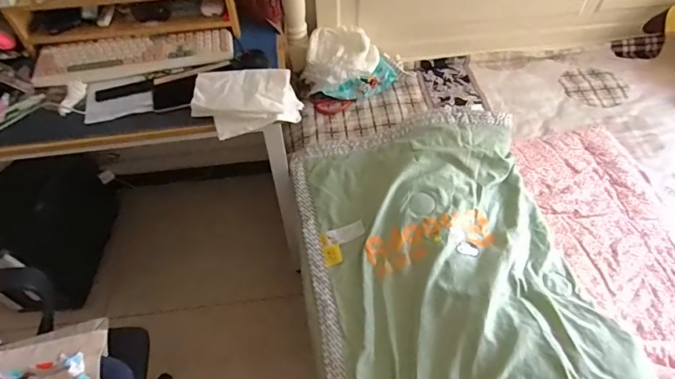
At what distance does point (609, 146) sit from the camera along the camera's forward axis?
108.1 centimetres

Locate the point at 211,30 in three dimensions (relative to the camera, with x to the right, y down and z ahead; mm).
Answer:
(-300, -378, 1012)

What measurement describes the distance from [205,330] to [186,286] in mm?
373

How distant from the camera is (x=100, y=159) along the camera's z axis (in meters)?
1.354

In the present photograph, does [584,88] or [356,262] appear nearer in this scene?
[356,262]

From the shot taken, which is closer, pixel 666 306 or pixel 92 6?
pixel 666 306

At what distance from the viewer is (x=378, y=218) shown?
0.887 m

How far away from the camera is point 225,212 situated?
5.652 feet

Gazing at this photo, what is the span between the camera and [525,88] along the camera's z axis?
1.246 m

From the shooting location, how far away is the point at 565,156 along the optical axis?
42.41 inches

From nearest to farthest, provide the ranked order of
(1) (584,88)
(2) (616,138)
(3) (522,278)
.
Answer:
(3) (522,278)
(2) (616,138)
(1) (584,88)

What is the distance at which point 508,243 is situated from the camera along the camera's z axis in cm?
83.4

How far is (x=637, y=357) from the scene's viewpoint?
69.8cm

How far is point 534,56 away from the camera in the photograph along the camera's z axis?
1330 mm

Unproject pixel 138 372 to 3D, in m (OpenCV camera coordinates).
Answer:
(-0.422, 0.390, 0.904)

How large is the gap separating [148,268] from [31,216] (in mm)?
439

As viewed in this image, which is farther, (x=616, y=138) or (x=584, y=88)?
(x=584, y=88)

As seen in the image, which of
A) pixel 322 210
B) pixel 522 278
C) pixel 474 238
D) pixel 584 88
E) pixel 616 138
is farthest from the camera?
pixel 584 88

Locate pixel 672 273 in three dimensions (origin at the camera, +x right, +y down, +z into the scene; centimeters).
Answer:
(69.8, 17.6, 88.6)

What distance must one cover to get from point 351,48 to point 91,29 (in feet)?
2.130

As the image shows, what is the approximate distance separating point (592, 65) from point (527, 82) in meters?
0.229

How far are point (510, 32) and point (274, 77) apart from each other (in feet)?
2.663

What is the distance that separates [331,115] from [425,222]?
451 millimetres
